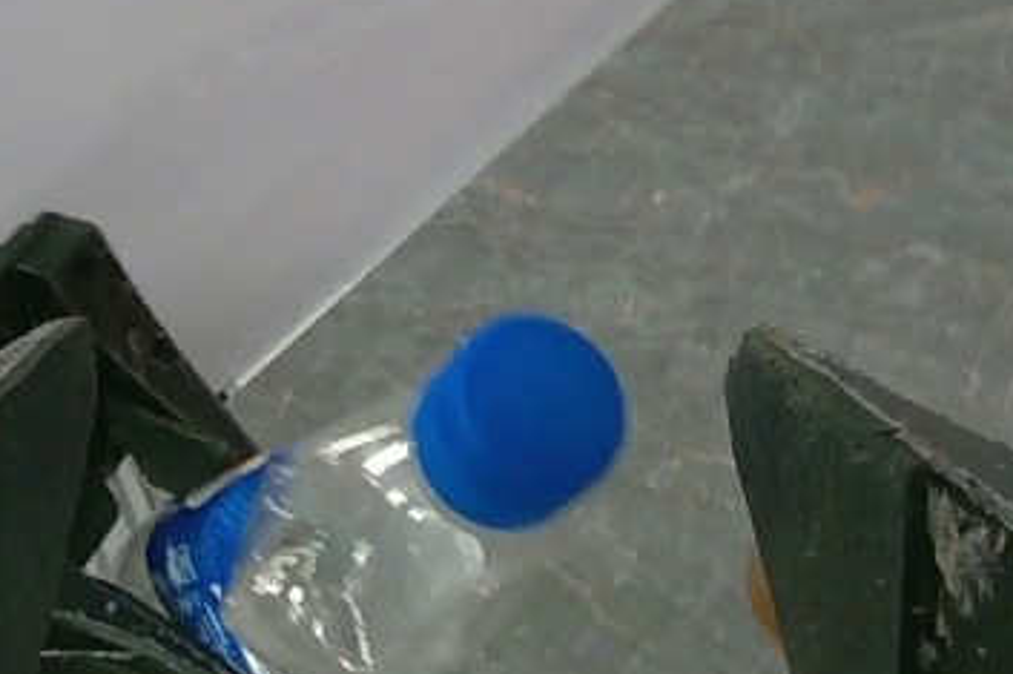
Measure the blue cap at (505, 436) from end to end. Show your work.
Actual size ≈ 3.4 cm
Edges: (441, 501), (595, 347)
Apparent size = √((595 − 441)² + (501 − 347)²) = 218 px
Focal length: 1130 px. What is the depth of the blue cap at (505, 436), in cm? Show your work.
Distance = focal length × actual size ÷ apparent size = 1130 × 3.4 ÷ 218 = 17.6 cm
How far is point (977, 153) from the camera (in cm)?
59.0
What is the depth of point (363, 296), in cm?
78.4
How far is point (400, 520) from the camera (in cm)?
19.5
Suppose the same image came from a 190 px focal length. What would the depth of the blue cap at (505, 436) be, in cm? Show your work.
Distance = focal length × actual size ÷ apparent size = 190 × 3.4 ÷ 218 = 3.0 cm
